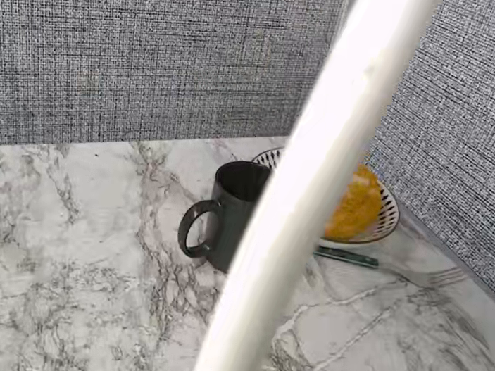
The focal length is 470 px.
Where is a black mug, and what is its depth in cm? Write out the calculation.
Pixel: (242, 177)
Endpoints: (199, 257), (242, 161)
Span in pixels = sqrt((242 - 199)^2 + (257 - 161)^2) = 105 px
Real span: about 11.5 cm
Depth = focal length * real span / span in pixels = 470 * 11.5 / 105 = 51.5 cm
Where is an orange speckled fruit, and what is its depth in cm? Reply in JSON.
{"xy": [360, 206], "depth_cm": 59.3}
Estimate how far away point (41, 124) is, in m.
0.762
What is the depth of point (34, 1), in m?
0.676
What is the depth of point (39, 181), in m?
0.638
